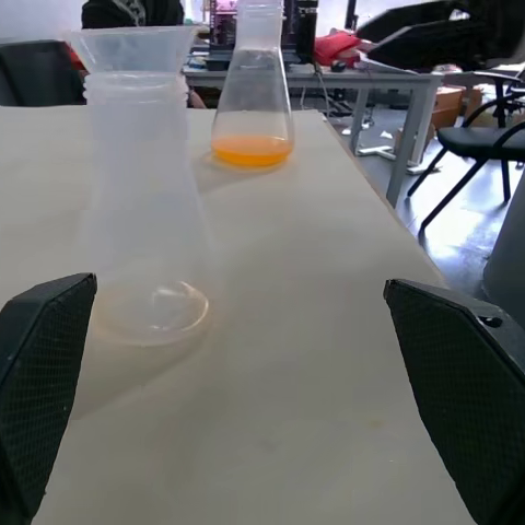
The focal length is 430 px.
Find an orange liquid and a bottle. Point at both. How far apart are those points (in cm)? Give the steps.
Orange liquid: pixel (256, 150), depth ≈ 45.2 cm
Bottle: pixel (241, 109), depth ≈ 44.2 cm
Offset in the image plane ≈ 4.3 cm
Depth offset = 45.2 - 44.2 = 1.0 cm
Total distance = √(offset in the image plane² + depth offset²) = √(4.3² + 1.0²) = 4.4 cm
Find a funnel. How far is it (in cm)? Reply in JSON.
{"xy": [168, 51], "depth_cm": 16.2}
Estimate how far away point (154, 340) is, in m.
0.224
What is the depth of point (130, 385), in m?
0.199
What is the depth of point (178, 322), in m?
0.235
